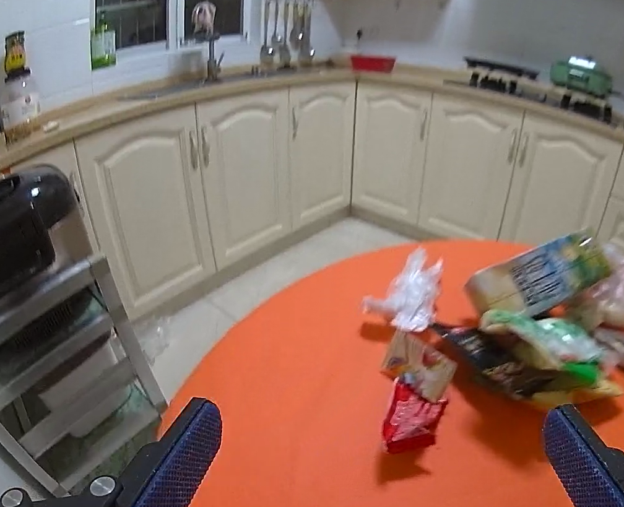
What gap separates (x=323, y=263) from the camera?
183.2 centimetres

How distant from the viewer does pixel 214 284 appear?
1.716 meters

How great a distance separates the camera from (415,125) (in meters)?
1.778

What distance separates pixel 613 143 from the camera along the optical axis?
1.154 metres

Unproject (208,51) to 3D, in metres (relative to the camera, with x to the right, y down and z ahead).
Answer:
(-0.579, -1.059, 1.824)

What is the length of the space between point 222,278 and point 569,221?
1.543m

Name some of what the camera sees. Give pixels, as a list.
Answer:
- red snack packet [410, 416]
- green checked wrapper [546, 342]
- crumpled clear wrapper [410, 290]
- blue-green carton [543, 275]
- black cooker [5, 240]

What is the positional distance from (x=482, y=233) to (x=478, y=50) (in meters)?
1.091

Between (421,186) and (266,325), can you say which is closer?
(266,325)

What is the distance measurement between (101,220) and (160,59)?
0.925 m

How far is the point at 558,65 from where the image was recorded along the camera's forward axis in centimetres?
126.6

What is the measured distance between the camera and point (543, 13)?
153.3cm

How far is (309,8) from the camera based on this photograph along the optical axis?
2141 mm

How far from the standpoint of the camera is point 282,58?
216.2cm

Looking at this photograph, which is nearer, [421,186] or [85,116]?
[85,116]

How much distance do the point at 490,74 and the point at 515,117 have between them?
0.294m

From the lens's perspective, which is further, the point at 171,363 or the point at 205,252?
the point at 205,252

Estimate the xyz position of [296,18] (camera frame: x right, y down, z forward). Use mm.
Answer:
(-156, -1444, 2117)
